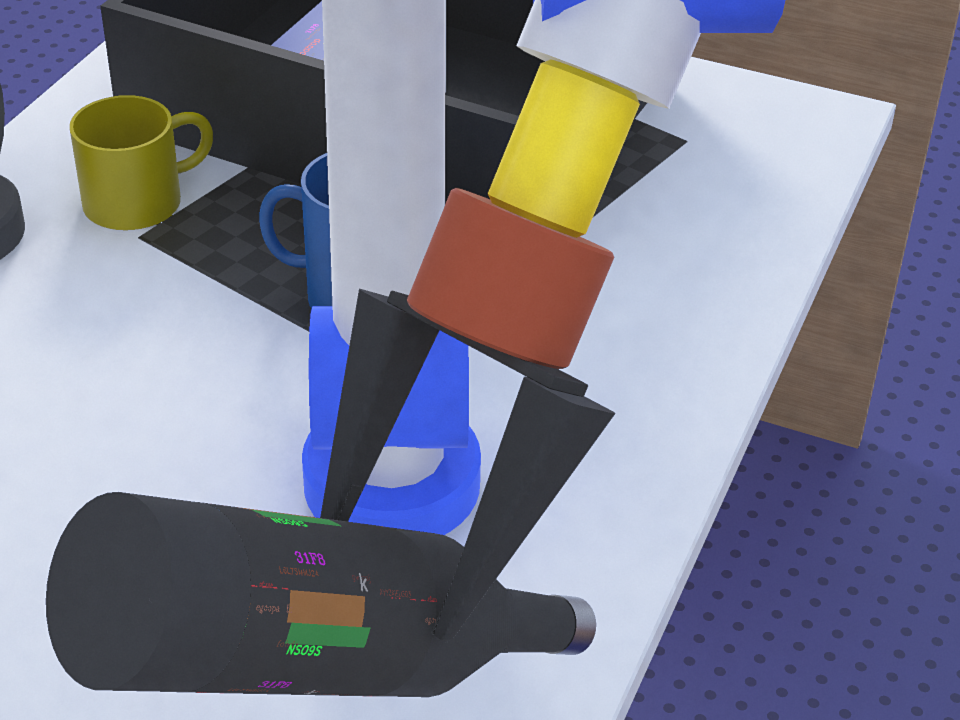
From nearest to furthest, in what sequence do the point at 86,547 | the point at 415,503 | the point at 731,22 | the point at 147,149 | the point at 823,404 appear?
the point at 86,547
the point at 731,22
the point at 415,503
the point at 147,149
the point at 823,404

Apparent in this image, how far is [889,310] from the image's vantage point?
2.048 m

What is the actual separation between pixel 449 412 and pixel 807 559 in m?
1.075

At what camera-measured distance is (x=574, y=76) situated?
28.38 inches

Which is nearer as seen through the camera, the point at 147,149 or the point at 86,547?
the point at 86,547

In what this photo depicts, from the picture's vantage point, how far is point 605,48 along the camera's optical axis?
2.317 feet

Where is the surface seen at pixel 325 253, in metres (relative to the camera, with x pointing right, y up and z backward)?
(-0.114, 0.079, -1.270)

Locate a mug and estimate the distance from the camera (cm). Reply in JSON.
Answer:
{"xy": [132, 172], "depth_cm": 136.3}

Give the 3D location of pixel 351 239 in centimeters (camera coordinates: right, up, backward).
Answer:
(-7.8, 7.3, -103.6)

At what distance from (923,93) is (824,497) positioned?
537mm

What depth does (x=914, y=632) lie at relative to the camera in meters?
1.970

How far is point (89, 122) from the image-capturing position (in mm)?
1404

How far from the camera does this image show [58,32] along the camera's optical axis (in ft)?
9.642

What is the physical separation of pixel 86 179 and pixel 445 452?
1.375 ft

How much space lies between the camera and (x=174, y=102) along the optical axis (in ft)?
4.797

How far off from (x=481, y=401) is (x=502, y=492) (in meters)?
0.531

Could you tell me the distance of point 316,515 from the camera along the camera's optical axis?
1.153 meters

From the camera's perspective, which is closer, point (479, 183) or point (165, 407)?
point (165, 407)
